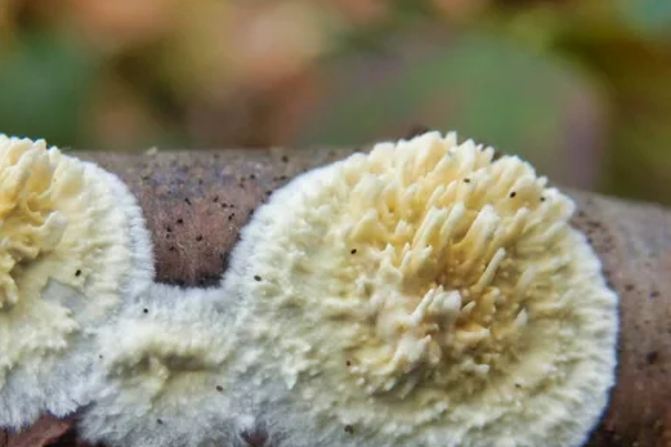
What depth would a depth sensor at the camera report for the round fungus cap at (426, 317)?
[A] 9.5 cm
[B] 6.5 cm
[C] 14.0 cm
[D] 20.5 cm
=> B
